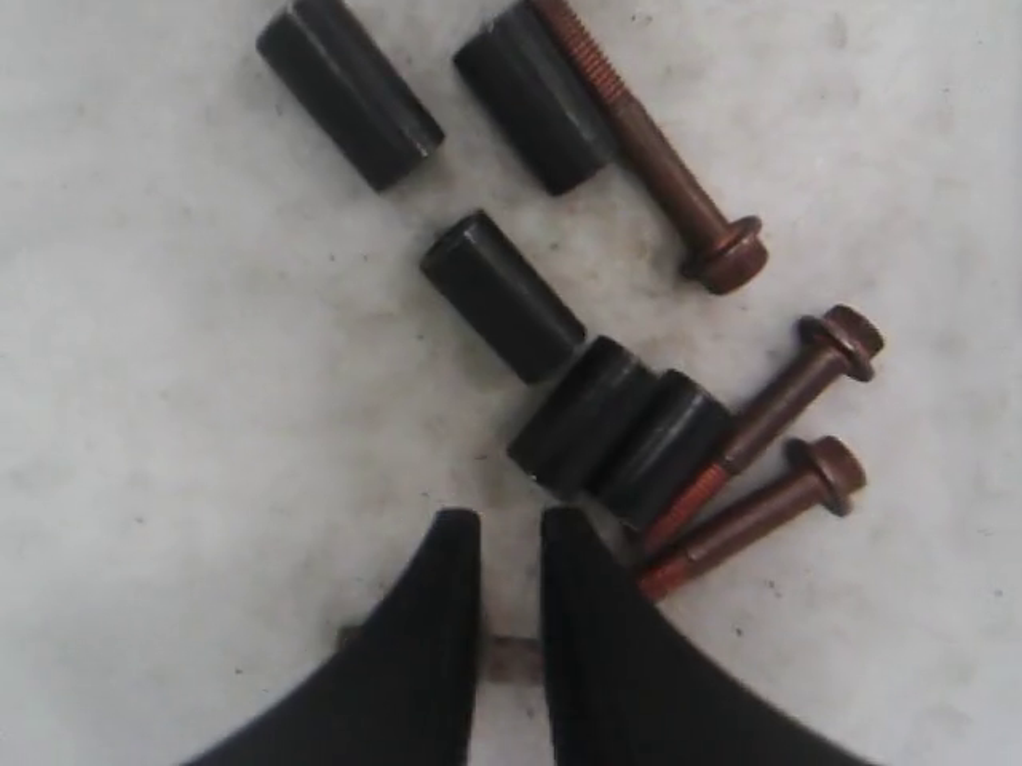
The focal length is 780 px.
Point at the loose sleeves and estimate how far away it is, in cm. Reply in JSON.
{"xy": [503, 297], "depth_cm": 15.2}
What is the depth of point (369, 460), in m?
0.165
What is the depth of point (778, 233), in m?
0.182
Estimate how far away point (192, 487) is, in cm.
15.7
